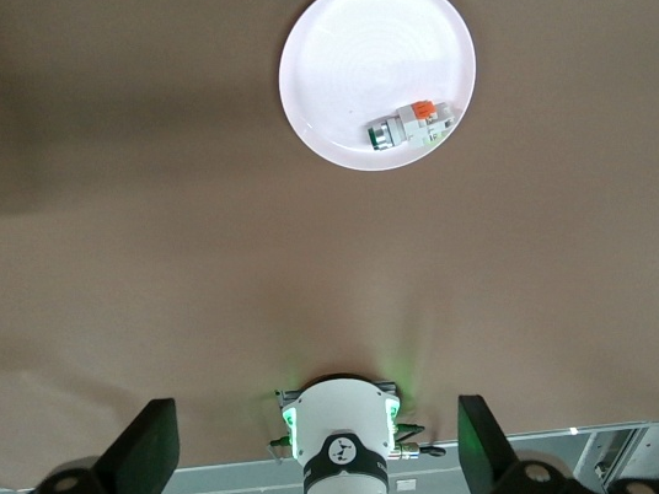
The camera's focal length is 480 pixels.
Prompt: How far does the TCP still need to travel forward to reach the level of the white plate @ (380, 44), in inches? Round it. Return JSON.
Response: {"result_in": 12}

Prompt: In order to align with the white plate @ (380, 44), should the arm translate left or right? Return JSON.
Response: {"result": "right"}

